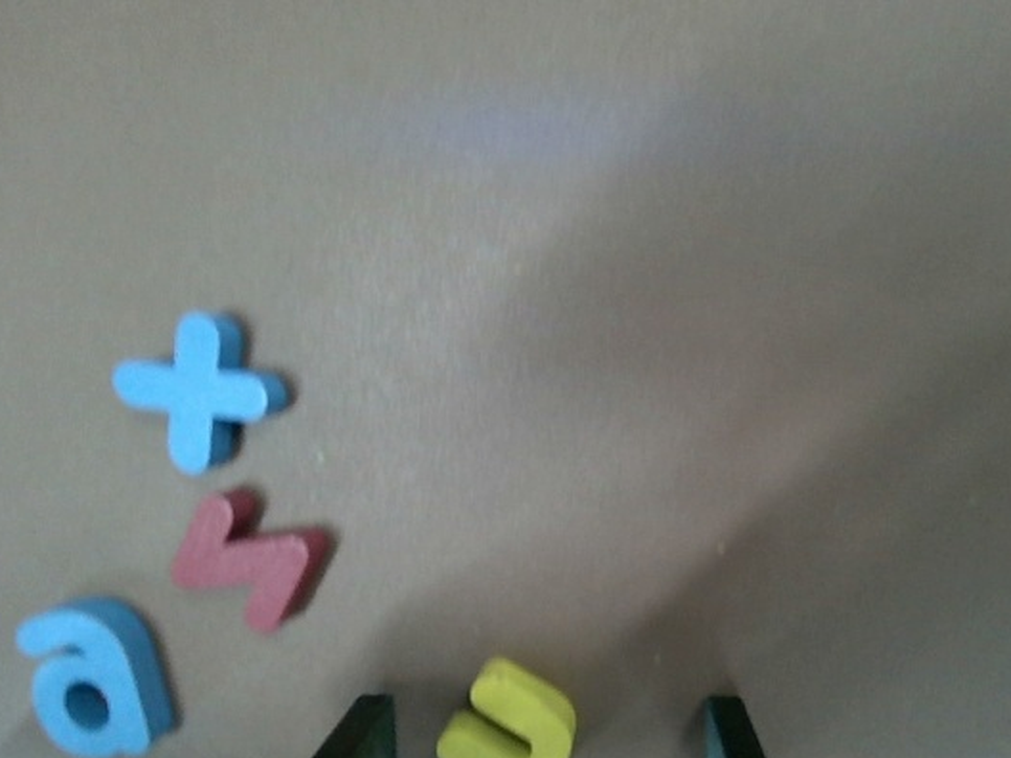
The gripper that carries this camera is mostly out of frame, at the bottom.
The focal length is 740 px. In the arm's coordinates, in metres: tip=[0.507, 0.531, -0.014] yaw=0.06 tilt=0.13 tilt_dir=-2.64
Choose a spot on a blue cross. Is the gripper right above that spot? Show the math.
Blue cross: pixel (205, 391)
Where the gripper would land: (555, 732)
Offset right in the image: about -0.061 m
Offset up in the image: about 0.078 m
Image right, in the arm's axes = (cos(yaw), sin(yaw)) = (cos(0.06), sin(0.06)) = (0.998, 0.060)
Image up, in the arm's axes = (-sin(yaw), cos(yaw)) = (-0.060, 0.998)
Move = offset right * image right + offset up * image up = -0.061 * (0.998, 0.060) + 0.078 * (-0.060, 0.998) = (-0.066, 0.074) m
New position = tip + move = (0.507, 0.531) + (-0.066, 0.074) = (0.441, 0.605) m
Length of the move = sqrt((-0.066)^2 + 0.074^2) = 0.099 m
Lined up (within 0.02 m)? 0.099 >= 0.02, so no
